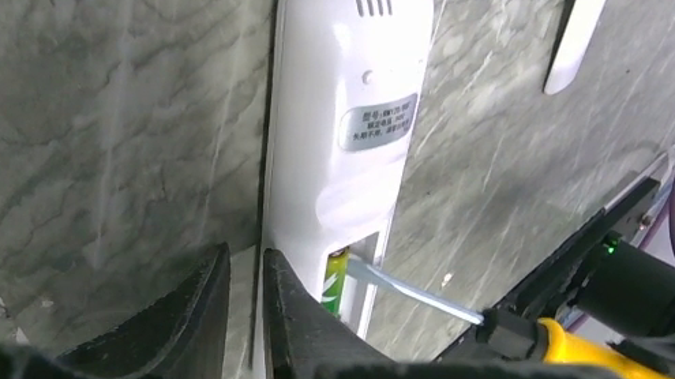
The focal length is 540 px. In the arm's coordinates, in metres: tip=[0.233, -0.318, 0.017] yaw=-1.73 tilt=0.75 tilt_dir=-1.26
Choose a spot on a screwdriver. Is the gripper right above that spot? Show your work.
Screwdriver: at (518, 338)
Spot straight below the gripper: (231, 247)
Error right in the picture ~ 0.061 m
Error up in the picture ~ -0.027 m
Picture right, in the arm's axes = (cos(yaw), sin(yaw)) = (cos(-1.73), sin(-1.73)) = (-0.159, -0.987)
Picture up, in the arm's axes = (-sin(yaw), cos(yaw)) = (0.987, -0.159)
Move = error right * picture right + error up * picture up = 0.061 * (-0.159, -0.987) + (-0.027) * (0.987, -0.159) = (-0.036, -0.056) m
Target = tip + move = (0.233, -0.318) + (-0.036, -0.056) = (0.197, -0.374) m
Length of the move = sqrt((-0.036)**2 + (-0.056)**2) = 0.067 m
Lined up (within 0.02 m)? 0.067 >= 0.02, so no
